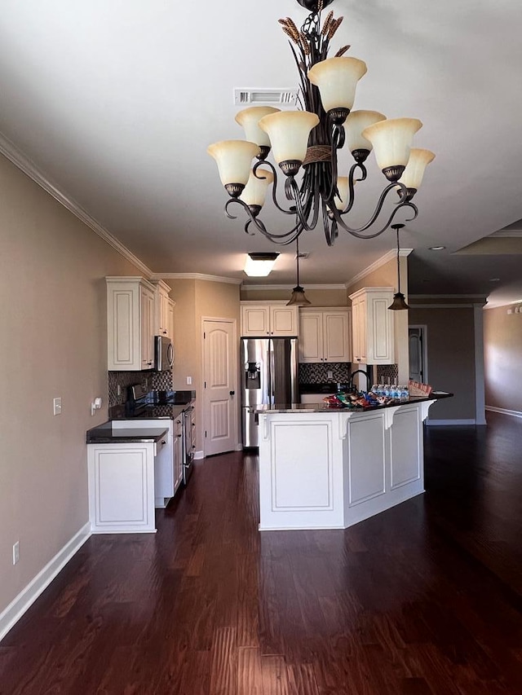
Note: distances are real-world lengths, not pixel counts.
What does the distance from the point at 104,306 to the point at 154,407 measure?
160cm

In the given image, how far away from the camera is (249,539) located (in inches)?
150

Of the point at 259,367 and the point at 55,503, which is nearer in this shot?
the point at 55,503

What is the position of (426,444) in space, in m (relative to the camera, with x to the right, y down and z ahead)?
(2.66, 1.56, 7.85)

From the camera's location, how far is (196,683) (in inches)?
84.0

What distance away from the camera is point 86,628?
2584mm

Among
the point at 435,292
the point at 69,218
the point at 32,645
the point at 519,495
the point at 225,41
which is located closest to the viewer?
the point at 225,41

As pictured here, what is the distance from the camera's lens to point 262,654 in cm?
233

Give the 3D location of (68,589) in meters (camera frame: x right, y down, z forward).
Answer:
(-1.20, 1.51, 3.05)

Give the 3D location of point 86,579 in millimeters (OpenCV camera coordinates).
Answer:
(-1129, 1507, 3174)

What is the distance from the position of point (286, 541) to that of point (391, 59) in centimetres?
323

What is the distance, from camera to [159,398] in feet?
21.7

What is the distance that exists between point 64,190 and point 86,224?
0.64m

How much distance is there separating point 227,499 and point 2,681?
2.82 meters

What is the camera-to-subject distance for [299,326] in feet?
25.9

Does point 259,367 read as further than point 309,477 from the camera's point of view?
Yes

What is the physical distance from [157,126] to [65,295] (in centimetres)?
151

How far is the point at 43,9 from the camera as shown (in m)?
1.74

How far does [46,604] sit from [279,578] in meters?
1.40

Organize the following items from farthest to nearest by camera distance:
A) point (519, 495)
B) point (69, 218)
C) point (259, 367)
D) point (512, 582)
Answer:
point (259, 367) → point (519, 495) → point (69, 218) → point (512, 582)

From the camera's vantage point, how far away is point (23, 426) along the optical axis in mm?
2852

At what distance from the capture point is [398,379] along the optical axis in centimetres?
566

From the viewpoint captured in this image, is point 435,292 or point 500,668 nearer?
point 500,668
